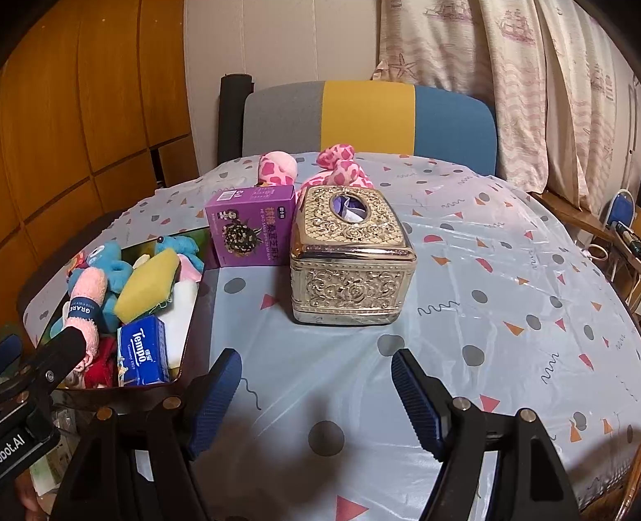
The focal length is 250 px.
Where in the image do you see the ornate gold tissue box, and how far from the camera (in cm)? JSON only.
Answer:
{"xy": [350, 267], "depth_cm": 22.3}

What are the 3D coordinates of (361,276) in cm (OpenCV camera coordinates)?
(3.8, 1.5, 23.1)

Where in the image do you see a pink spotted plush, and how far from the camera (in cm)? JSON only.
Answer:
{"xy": [338, 167], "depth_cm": 35.5}

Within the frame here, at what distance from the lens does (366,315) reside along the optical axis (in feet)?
0.85

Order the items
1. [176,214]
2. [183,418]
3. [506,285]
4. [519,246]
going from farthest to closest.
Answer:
[176,214] > [519,246] > [506,285] > [183,418]

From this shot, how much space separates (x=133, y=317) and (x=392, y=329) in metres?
0.29

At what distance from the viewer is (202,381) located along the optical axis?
0.264 feet

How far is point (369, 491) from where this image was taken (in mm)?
128

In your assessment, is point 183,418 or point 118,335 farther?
point 118,335

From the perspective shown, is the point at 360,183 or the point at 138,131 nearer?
the point at 360,183

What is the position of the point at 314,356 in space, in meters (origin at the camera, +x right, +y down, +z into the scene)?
(-0.006, 0.095, 0.239)

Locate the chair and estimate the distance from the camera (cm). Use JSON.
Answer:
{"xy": [370, 118], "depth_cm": 89.0}

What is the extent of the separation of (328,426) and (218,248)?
0.28 metres

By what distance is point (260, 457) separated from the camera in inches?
5.99

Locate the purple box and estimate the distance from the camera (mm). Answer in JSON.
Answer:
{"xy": [249, 230], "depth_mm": 329}

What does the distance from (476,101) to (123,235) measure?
135.4 centimetres

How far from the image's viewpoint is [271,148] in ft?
3.37

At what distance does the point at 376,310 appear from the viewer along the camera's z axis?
0.839ft

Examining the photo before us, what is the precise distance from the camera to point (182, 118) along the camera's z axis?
46.75 inches

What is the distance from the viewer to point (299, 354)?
240mm

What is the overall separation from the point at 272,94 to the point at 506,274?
3.666 ft
